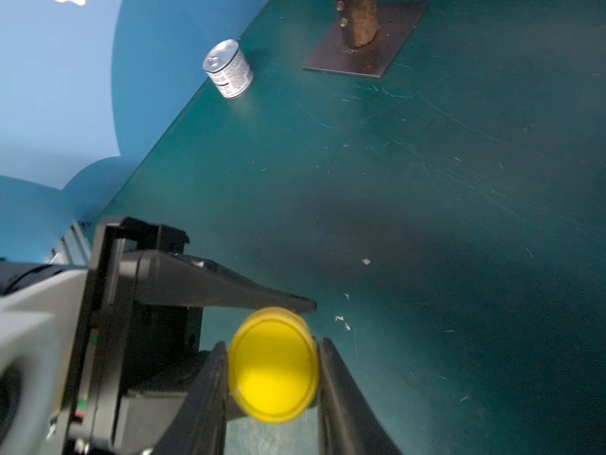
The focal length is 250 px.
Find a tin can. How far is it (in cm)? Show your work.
Location: (228, 69)
Opposite edges: (212, 82), (245, 58)
Size in pixels = sqrt((245 - 212)^2 + (82 - 58)^2) = 41 px
Actual size: about 7.1 cm
Depth = focal length * actual size / size in pixels = 250 * 7.1 / 41 = 43.3 cm
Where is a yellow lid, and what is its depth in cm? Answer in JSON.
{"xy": [274, 364], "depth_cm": 8.7}
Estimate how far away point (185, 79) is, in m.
0.56
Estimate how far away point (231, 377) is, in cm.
8.8
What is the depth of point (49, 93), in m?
0.44
